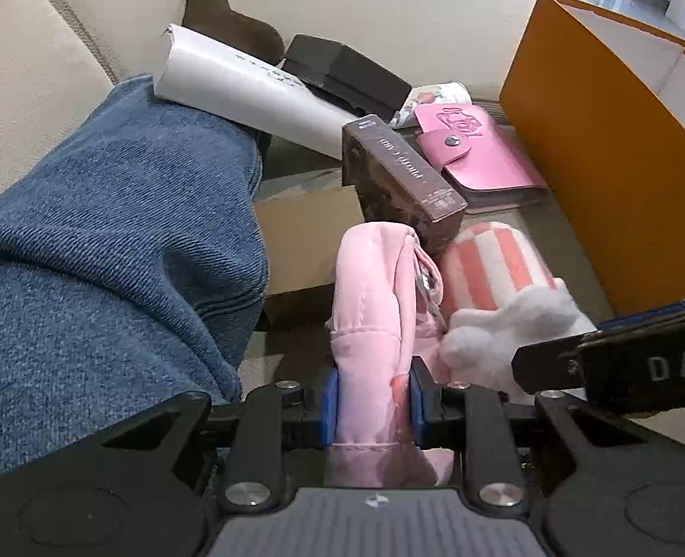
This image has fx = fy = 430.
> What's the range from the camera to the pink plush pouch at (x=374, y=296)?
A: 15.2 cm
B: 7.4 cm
A
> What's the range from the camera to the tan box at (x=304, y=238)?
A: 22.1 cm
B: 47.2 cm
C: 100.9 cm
A
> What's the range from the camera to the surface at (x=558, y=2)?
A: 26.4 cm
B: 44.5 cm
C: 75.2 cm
A
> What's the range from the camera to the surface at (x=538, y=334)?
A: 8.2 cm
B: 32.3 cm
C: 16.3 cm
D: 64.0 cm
C
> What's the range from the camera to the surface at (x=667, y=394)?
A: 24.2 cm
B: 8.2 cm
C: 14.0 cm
B
